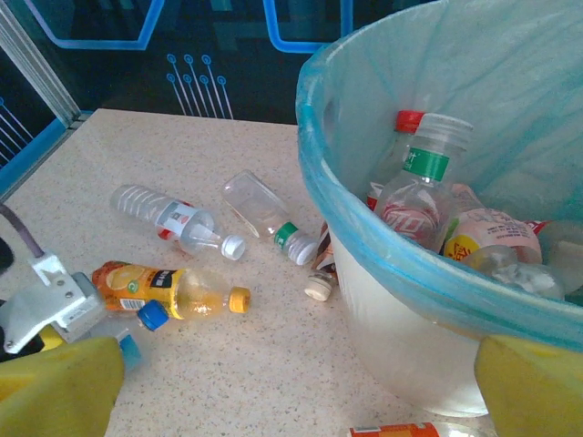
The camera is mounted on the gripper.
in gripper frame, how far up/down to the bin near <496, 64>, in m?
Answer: up 0.060 m
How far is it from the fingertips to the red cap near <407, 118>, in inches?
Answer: approximately 10.8 in
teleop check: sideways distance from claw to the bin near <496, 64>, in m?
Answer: right 0.169 m
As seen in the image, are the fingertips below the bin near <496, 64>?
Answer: yes
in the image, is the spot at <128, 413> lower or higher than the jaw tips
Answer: lower
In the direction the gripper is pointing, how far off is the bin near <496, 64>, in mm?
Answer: approximately 258 mm
